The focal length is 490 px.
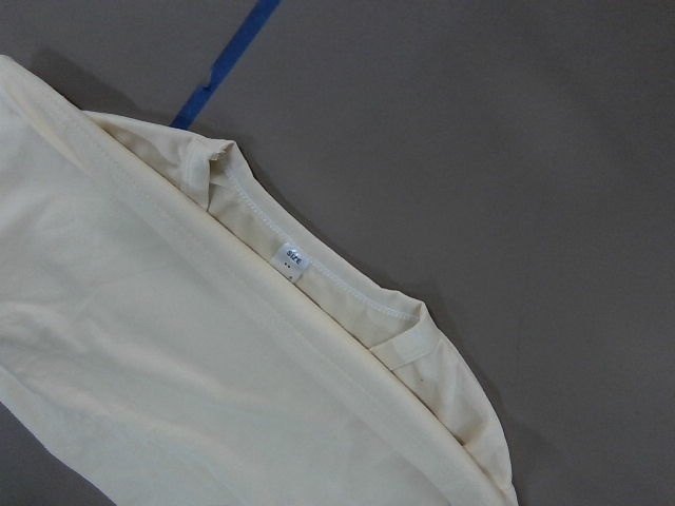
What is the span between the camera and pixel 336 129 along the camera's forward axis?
0.27m

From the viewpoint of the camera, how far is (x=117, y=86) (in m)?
0.30

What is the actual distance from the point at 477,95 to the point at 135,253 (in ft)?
0.77

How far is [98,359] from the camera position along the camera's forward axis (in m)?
0.36

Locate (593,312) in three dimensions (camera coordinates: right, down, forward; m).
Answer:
(0.137, 0.033, 0.263)

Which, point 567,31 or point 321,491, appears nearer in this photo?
point 567,31

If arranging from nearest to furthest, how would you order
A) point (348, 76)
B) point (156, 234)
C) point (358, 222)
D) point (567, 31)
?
point (567, 31) → point (348, 76) → point (358, 222) → point (156, 234)

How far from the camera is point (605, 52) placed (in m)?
0.23

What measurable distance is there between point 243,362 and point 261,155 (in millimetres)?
137

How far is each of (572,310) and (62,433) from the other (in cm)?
39.4

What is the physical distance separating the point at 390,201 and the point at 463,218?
41 millimetres

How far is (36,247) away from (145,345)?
10.9cm

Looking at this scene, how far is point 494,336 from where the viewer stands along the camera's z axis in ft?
0.92

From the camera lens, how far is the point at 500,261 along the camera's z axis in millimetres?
269

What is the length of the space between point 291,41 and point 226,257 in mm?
131

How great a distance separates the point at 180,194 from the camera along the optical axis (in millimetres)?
302

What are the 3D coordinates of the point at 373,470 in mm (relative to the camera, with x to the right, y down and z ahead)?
(23, 143, 318)

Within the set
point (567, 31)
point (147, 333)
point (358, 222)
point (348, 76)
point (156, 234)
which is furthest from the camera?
point (147, 333)

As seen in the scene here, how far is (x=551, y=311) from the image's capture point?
10.58 inches

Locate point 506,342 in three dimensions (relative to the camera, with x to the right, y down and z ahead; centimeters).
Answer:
(9.6, 5.2, 28.0)

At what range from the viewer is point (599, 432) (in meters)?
0.28

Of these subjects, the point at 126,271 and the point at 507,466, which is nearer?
the point at 507,466

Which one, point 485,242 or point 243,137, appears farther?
point 243,137
